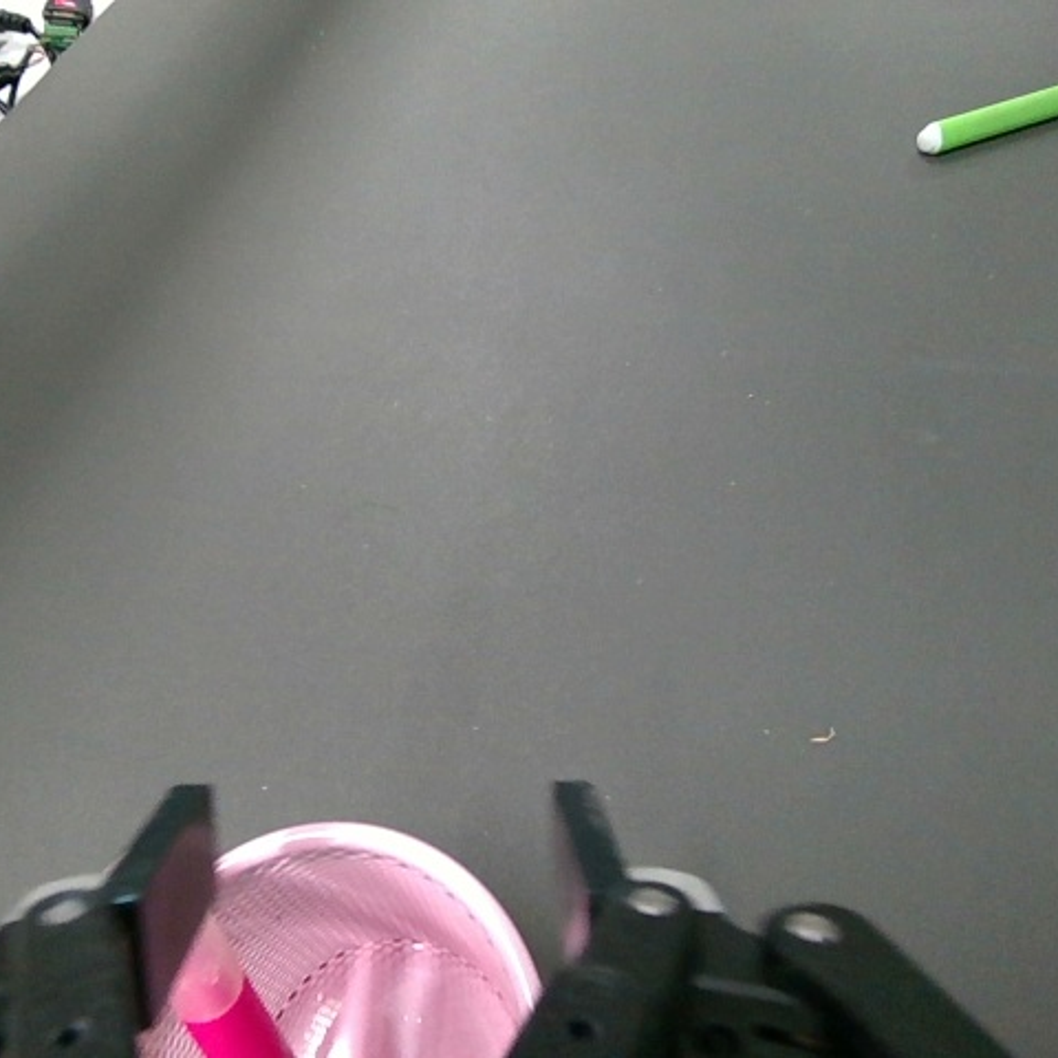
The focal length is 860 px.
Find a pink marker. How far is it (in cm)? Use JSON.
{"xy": [214, 997], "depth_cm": 18.5}
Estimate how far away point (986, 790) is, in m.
0.263
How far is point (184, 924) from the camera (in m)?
0.142
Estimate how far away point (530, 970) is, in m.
0.164
